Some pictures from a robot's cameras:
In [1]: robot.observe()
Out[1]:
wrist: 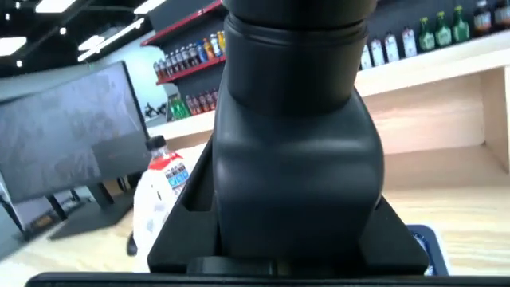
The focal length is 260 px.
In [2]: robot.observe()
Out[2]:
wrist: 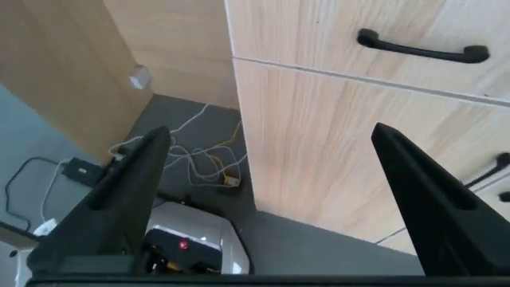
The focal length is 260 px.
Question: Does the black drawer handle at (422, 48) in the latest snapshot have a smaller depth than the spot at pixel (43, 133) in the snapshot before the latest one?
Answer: Yes

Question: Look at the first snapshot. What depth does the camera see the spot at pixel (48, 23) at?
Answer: 4.161 metres

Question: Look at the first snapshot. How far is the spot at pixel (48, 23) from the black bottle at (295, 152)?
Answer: 5.610 metres

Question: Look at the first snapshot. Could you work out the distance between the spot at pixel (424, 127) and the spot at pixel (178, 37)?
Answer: 2.322 metres

